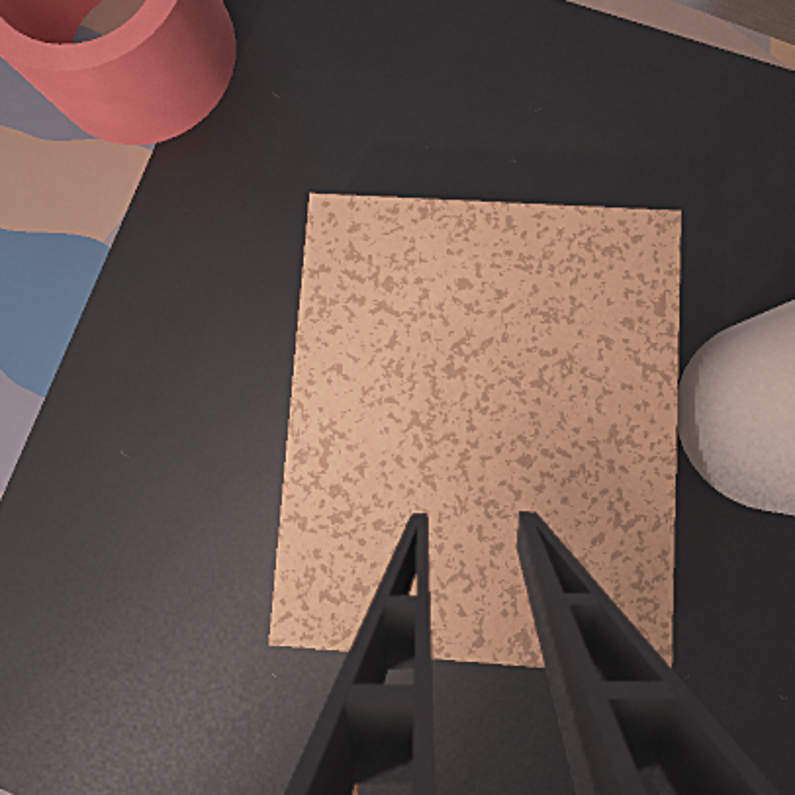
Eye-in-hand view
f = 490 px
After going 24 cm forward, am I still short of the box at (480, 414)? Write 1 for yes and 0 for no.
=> 0
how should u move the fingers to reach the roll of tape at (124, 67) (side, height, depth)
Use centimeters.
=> left by 13.5 cm / up by 11.7 cm / forward by 15.7 cm
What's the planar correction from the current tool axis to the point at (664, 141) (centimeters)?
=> right by 10.8 cm / up by 9.2 cm
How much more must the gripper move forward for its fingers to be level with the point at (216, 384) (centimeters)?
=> 13.3 cm
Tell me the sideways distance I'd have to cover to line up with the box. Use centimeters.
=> right by 1.3 cm
